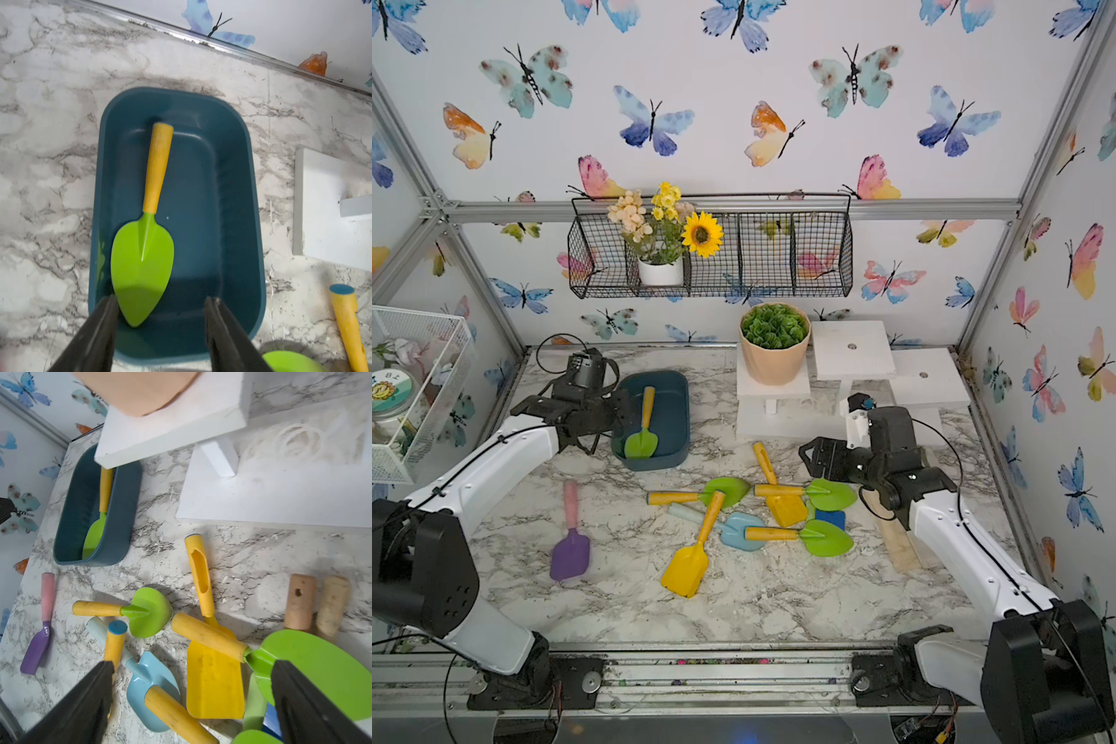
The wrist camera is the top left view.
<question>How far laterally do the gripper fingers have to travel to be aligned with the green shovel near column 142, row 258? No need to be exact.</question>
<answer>left: 20 mm</answer>
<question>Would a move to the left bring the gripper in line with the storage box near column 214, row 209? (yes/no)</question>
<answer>no</answer>
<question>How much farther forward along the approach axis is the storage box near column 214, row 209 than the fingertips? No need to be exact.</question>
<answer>172 mm</answer>
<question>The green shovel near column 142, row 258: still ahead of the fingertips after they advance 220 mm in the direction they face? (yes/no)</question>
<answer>no</answer>
